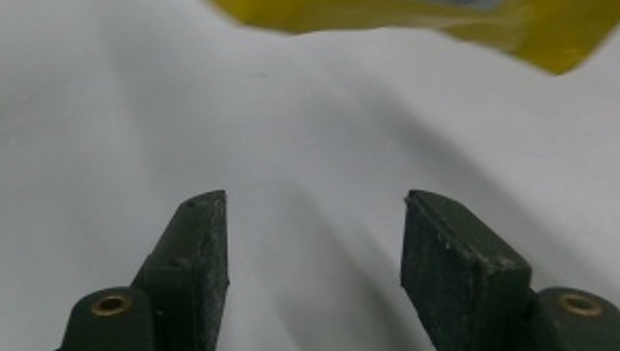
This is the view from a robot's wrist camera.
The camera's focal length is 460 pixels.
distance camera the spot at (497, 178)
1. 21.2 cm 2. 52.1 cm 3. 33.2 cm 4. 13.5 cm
4.
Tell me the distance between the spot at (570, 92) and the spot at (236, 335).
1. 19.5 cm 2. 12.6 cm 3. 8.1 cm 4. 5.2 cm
2.
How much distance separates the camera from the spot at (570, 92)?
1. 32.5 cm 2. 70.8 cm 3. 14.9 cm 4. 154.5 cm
3.
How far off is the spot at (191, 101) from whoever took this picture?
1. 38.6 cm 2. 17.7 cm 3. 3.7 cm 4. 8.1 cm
2.
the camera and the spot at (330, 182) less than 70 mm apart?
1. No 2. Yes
1.
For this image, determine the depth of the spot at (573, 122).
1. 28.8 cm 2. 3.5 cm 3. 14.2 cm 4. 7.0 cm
3.
